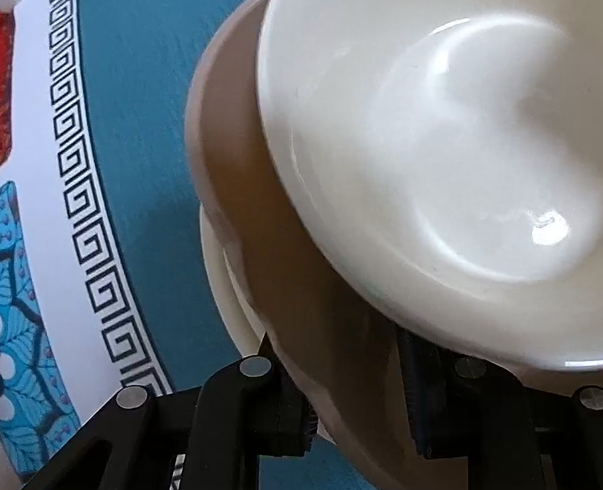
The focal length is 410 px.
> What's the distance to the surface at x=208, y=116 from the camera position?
~9.3 centimeters
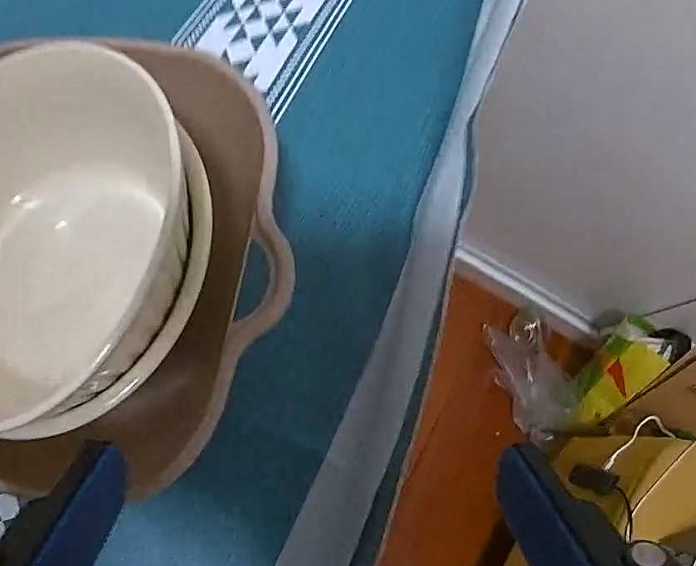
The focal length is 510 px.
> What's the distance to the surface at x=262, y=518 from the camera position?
~17.9 centimeters
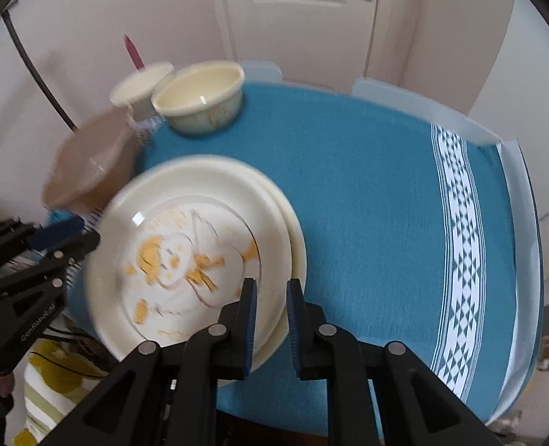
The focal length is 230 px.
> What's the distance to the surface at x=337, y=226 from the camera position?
~20.3 centimeters
